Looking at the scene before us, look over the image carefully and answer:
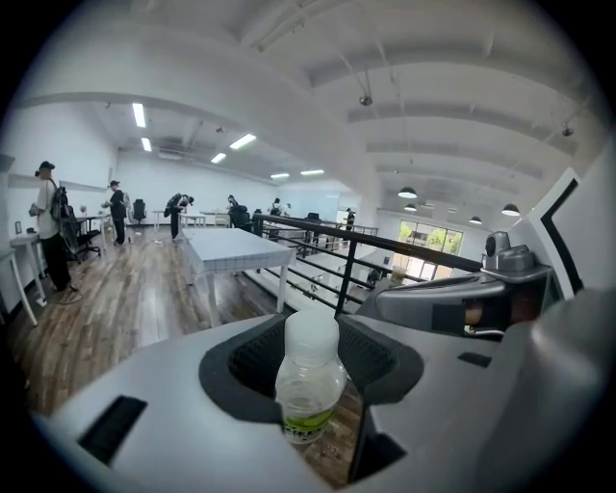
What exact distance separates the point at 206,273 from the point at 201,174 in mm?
6260

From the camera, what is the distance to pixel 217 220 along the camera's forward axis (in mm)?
3173

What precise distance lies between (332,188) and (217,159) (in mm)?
4669

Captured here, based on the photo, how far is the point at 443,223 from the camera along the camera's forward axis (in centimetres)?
498.6

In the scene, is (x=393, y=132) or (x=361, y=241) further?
(x=393, y=132)

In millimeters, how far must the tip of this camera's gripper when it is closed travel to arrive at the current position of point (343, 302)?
1366

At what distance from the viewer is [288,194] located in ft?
21.098

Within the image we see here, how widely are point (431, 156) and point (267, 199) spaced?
6.679 meters

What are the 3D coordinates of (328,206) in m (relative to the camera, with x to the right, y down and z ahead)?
(0.716, -1.582, 5.741)

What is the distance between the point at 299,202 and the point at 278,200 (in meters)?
1.460

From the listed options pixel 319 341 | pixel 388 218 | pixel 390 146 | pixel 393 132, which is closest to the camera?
pixel 319 341

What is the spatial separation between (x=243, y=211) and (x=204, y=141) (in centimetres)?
340.2

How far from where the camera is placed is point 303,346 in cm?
8.4

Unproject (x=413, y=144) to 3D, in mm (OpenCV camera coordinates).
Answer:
(3012, -2971, 3257)

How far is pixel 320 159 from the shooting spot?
283.1 centimetres

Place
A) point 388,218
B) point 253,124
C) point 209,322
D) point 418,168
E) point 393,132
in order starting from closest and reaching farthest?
point 209,322 < point 253,124 < point 393,132 < point 418,168 < point 388,218

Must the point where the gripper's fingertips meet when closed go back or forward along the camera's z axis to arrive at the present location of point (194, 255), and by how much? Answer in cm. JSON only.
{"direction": "forward", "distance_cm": 78.6}

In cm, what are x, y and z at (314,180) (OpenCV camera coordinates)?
(14.0, -275.2, 584.5)

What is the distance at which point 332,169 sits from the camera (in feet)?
10.695

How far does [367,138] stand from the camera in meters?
3.602

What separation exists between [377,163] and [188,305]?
6465mm

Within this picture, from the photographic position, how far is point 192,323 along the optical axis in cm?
106.3

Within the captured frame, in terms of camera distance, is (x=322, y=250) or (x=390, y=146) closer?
(x=322, y=250)

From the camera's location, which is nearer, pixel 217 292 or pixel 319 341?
pixel 319 341

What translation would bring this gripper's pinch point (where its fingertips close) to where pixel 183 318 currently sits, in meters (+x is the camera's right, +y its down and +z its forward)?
(-1.256, 0.658, 0.959)

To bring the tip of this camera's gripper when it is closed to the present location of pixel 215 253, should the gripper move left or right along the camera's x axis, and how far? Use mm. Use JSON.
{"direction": "left", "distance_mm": 675}

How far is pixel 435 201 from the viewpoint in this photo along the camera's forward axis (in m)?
5.032
